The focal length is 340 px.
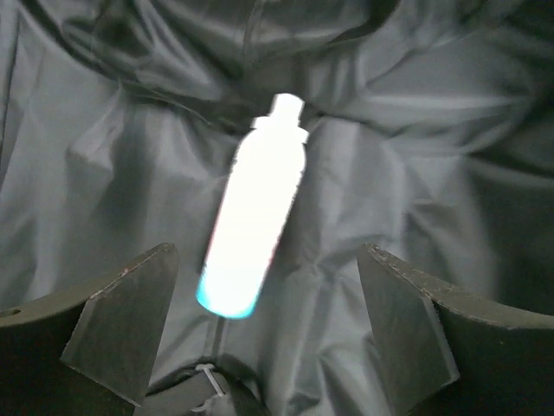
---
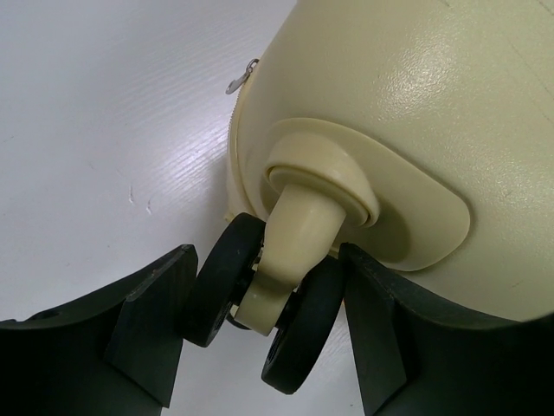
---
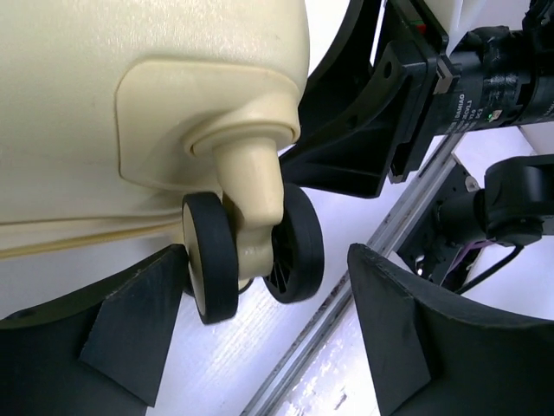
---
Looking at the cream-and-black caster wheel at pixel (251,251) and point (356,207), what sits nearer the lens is the cream-and-black caster wheel at pixel (251,251).
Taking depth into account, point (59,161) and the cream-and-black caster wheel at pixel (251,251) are 0.074 m apart.
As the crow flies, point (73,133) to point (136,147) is 0.019 m.
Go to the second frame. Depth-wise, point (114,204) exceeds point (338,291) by 0.163 m.
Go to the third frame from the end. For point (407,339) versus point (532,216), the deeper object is point (532,216).
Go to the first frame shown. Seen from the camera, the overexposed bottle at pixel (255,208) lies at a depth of 0.227 m.
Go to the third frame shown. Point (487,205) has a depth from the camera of 0.363 m.
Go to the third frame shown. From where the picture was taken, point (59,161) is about 0.110 m away.
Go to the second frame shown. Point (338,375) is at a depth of 0.317 m.
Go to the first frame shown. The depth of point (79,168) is 0.260 m.
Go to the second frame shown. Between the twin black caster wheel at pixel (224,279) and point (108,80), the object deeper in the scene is point (108,80).
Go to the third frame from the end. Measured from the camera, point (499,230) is 0.244 m away.
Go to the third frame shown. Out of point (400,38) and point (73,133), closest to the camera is point (73,133).
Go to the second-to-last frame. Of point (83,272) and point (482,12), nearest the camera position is point (482,12).
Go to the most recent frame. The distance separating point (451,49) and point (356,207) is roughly 0.252 m.
